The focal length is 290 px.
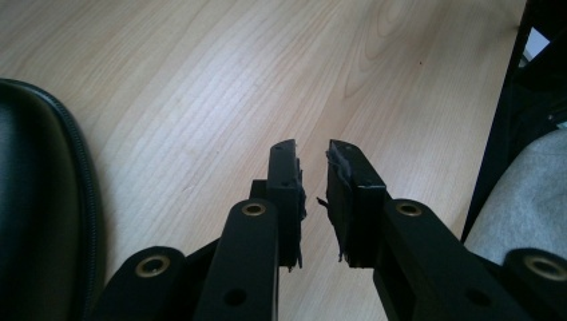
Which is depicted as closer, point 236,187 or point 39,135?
point 39,135

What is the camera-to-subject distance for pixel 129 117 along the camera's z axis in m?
0.177

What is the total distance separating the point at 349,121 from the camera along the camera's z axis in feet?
0.711

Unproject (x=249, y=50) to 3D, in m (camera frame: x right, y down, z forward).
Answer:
(-0.024, -0.081, 0.213)

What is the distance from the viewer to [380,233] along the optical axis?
3.12 inches

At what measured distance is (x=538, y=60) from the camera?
0.280 metres

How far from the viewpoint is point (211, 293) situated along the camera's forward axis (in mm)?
50

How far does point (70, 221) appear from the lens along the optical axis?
0.130 m

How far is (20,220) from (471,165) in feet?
0.938

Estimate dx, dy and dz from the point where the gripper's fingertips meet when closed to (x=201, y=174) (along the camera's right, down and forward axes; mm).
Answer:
(-60, 2, 65)

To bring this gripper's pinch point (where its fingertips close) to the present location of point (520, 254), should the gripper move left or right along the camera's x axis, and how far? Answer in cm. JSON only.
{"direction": "right", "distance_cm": 4.1}

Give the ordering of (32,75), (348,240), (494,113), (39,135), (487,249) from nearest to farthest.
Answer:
(348,240) < (39,135) < (32,75) < (487,249) < (494,113)

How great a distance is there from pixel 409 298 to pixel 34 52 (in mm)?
230

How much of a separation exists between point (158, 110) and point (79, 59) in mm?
58

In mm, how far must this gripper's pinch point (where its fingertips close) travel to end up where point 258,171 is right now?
79

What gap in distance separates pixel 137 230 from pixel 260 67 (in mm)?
135

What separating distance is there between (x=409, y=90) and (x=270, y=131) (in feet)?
0.423

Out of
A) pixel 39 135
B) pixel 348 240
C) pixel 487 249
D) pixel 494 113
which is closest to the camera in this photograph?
pixel 348 240

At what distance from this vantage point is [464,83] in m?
0.262

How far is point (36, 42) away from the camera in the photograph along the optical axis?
0.176 meters

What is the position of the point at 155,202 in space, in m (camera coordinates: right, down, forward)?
(-0.073, 0.025, 0.166)

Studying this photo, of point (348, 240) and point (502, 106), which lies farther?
point (502, 106)

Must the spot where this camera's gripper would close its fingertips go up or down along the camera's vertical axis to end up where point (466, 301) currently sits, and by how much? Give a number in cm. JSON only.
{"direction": "down", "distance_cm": 1.7}

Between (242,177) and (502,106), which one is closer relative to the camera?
(242,177)

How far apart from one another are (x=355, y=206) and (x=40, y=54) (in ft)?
0.678

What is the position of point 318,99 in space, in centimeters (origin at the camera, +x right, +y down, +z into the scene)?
(2.7, -4.5, 21.5)

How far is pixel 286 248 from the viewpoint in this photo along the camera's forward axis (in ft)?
0.276
